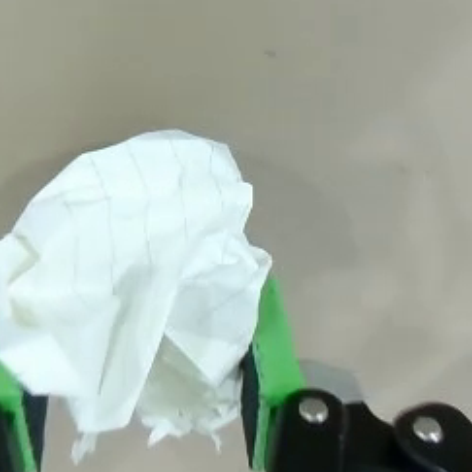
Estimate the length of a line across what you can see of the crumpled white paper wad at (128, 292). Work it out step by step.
Real span ≈ 5.5 cm
Edges: (87, 155), (171, 435)
Span in pixels = sqrt((171 - 87)^2 + (435 - 155)^2) = 292 px
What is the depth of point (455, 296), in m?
0.185
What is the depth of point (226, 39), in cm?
14.6
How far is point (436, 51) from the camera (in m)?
0.153
